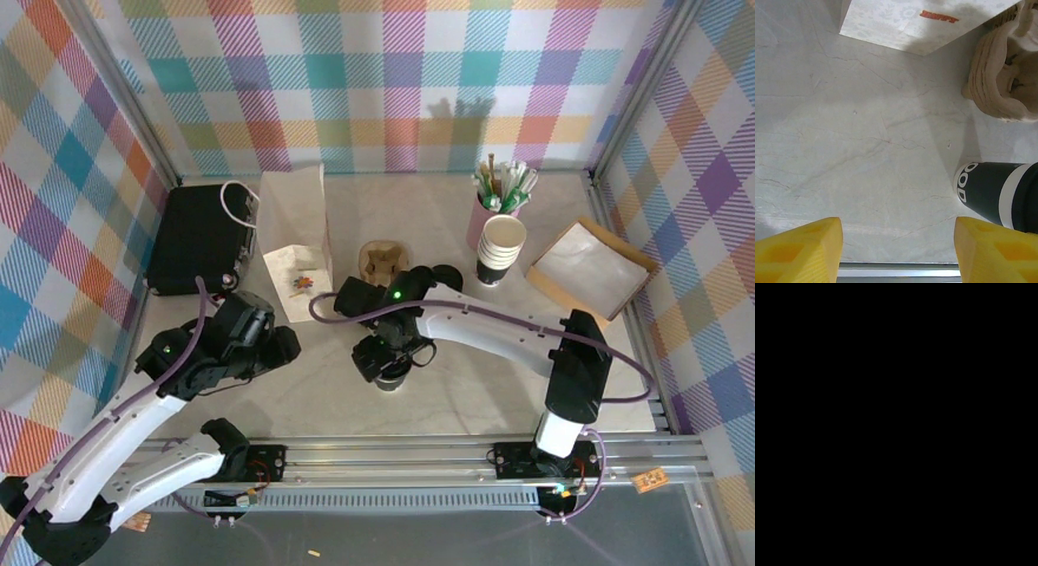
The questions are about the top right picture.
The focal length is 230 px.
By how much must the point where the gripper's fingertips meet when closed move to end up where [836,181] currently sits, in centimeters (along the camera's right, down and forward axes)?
(-7.0, 1.0, 17.1)

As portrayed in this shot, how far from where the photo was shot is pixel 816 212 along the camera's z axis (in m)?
0.26

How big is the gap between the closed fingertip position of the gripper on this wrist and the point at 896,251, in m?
0.23

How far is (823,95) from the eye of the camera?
254mm

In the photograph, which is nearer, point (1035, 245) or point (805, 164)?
point (1035, 245)

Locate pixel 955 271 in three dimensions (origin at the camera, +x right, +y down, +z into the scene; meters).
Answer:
(0.085, 0.189, 0.334)

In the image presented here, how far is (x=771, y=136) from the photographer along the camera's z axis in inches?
9.30

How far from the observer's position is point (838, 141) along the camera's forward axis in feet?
0.86

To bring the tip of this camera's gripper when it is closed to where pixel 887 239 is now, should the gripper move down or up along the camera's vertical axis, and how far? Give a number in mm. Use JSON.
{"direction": "down", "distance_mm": 88}

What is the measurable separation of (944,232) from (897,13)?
0.908 ft

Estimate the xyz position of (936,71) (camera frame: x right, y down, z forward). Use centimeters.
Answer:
(5.3, -9.3, 30.7)

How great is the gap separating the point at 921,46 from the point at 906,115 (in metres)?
0.08

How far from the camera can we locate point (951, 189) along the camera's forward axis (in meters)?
0.32

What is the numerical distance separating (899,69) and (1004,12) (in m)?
0.14

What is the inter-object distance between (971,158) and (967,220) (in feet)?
0.87

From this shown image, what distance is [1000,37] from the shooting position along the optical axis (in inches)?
9.80

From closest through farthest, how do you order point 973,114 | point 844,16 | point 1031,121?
1. point 844,16
2. point 1031,121
3. point 973,114

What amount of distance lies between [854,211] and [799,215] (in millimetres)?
61

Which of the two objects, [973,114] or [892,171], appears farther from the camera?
[973,114]

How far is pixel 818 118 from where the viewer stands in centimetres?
25.3

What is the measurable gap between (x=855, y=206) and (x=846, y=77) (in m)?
0.15

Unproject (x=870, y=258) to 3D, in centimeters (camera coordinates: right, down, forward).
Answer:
(-3.2, 14.4, 28.3)

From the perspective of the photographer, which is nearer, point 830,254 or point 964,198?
point 830,254

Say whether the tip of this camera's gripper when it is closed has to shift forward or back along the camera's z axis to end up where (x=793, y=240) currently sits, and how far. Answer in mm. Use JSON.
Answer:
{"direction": "back", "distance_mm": 21}

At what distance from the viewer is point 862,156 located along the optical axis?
0.27 meters

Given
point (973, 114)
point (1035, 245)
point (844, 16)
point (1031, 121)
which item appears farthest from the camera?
point (973, 114)

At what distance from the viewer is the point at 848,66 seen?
0.863ft
